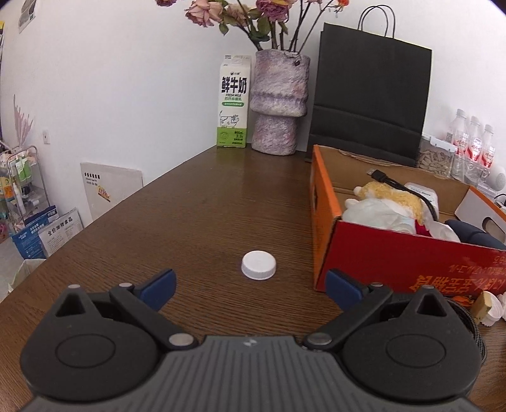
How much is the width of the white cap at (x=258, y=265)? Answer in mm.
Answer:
About 30 millimetres, judging by the image.
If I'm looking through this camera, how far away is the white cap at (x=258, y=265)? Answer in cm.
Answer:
I'd say 19.9 centimetres.
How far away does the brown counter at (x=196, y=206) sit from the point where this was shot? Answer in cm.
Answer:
29.9 centimetres from the camera.
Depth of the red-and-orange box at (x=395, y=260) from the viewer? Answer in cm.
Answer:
It's roughly 15.2 centimetres from the lens.
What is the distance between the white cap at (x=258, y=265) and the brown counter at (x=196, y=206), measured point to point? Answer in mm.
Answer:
Close to 136 millimetres.
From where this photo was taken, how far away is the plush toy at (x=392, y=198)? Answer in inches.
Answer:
The plush toy at (x=392, y=198) sits about 9.5 inches away.
